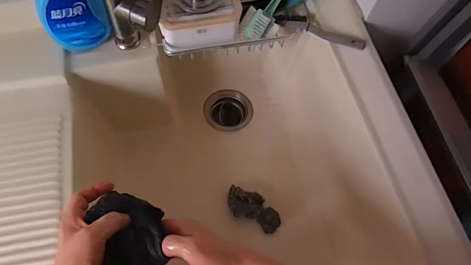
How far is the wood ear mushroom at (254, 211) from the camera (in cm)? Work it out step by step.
Opposite edges: (227, 194), (280, 223)
Real size ≈ 11.5 cm
Size in the image = √((280 − 227)² + (223 − 194)²) = 60 px
Focal length ≈ 350 px
Depth = focal length × real size ÷ size in the image = 350 × 11.5 ÷ 60 = 67.1 cm
